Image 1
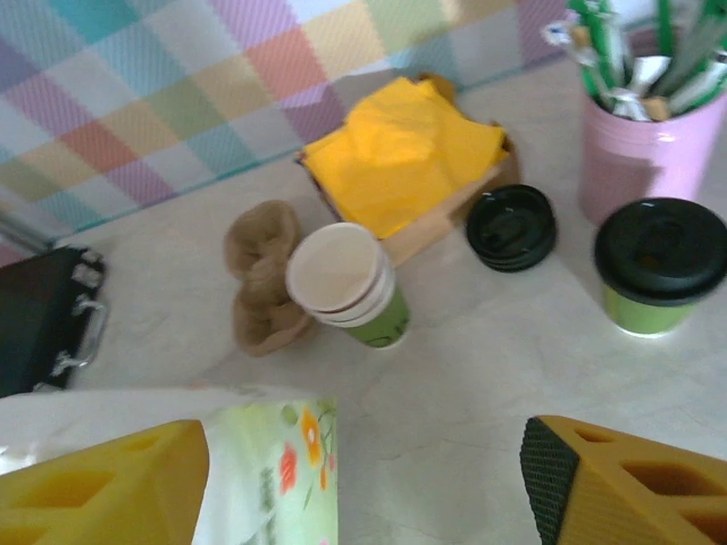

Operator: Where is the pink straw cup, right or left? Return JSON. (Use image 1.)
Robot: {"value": "right"}
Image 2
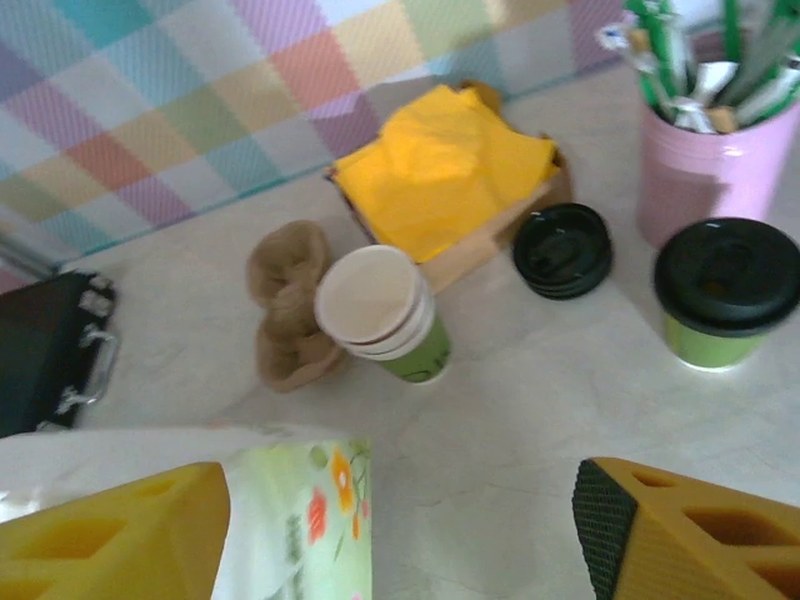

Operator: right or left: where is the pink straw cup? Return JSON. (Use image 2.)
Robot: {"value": "right"}
